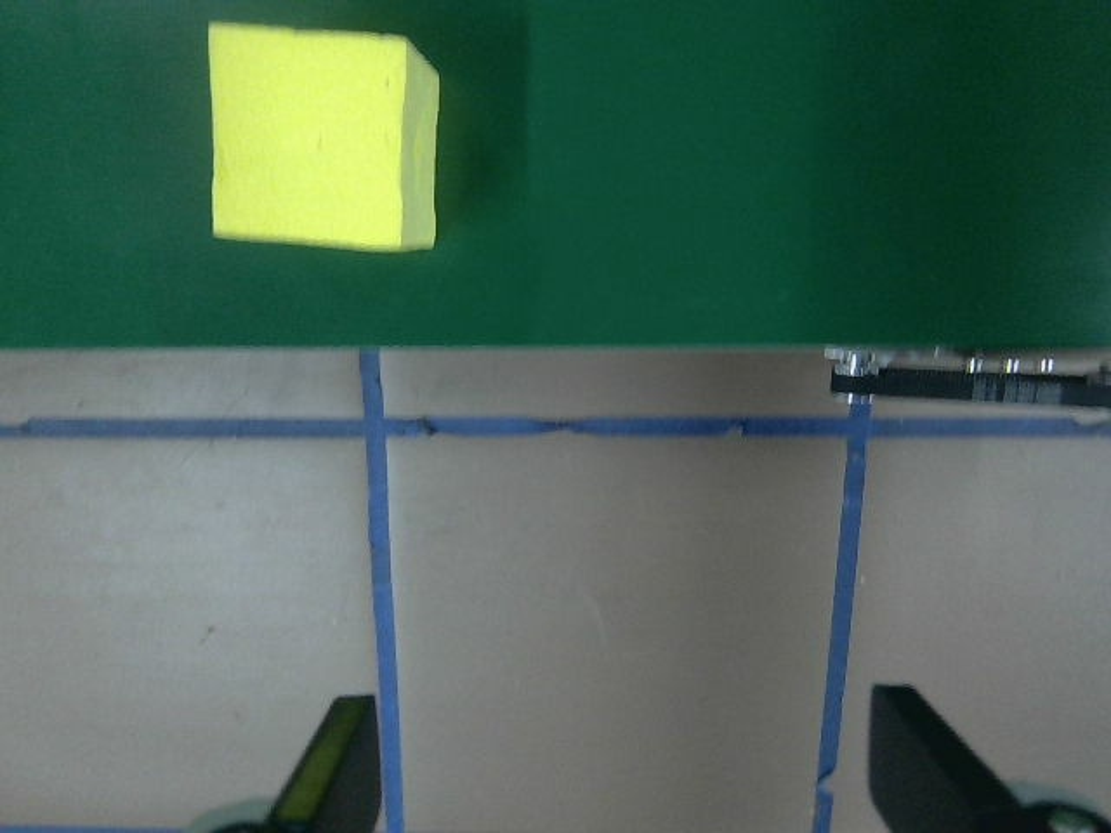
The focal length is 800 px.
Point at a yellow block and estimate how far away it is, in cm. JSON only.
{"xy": [320, 136], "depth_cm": 25.3}
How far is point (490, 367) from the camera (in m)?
0.389
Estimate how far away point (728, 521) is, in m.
0.406
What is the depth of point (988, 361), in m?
0.334
